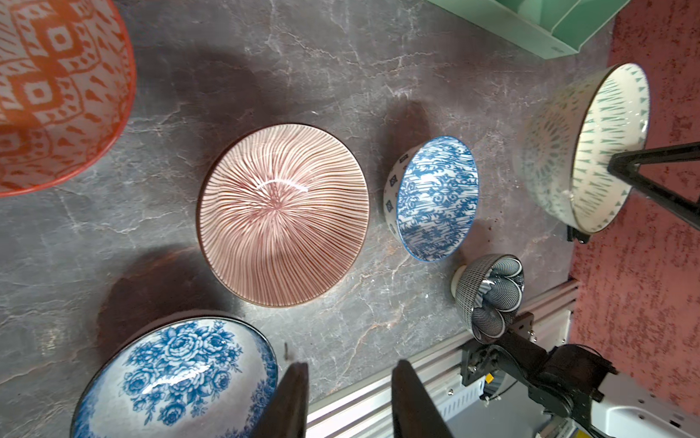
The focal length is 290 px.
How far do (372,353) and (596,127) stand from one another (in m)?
0.312

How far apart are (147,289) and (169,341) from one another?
40mm

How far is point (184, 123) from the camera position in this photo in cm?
20.7

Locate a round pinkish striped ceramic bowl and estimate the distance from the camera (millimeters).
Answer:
[283, 214], 232 millimeters

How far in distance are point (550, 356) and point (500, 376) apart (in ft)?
0.491

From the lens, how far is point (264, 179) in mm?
217

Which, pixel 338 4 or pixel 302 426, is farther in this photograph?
pixel 338 4

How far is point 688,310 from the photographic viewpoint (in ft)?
1.762

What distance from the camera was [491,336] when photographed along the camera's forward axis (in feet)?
1.317

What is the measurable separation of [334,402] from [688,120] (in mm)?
734

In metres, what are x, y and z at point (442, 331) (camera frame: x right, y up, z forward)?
(0.136, -0.154, 0.430)

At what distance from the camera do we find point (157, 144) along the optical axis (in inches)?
7.92

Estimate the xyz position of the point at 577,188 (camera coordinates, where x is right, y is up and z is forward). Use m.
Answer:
(0.208, 0.026, 0.264)

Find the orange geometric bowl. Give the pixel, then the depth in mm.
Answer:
(30, 71), 157 mm

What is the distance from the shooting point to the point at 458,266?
42.1 centimetres

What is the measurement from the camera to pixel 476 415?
0.533 meters

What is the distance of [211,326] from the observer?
9.08 inches

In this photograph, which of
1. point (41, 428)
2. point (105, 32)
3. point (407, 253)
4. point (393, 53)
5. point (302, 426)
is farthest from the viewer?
point (407, 253)

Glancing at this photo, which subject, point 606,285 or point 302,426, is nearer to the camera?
point 302,426
